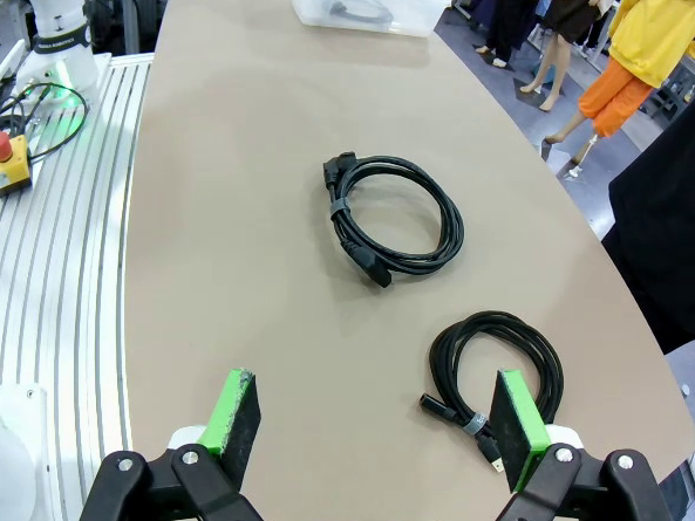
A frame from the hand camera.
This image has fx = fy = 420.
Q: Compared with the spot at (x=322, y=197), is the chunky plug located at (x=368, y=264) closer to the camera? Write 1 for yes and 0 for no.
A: 1
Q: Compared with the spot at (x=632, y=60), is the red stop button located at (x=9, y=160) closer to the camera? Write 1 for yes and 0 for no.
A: 1
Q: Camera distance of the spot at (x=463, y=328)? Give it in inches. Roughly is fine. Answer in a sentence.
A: The estimated depth of the spot at (x=463, y=328) from the camera is 15in.
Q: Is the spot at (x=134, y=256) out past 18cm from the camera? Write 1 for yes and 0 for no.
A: 1
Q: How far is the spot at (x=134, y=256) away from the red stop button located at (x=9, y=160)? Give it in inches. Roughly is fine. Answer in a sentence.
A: The estimated distance from the red stop button located at (x=9, y=160) to the spot at (x=134, y=256) is 16in.
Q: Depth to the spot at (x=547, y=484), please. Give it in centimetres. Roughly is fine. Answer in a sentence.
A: Relative to the camera, the spot at (x=547, y=484) sits at a depth of 8cm.
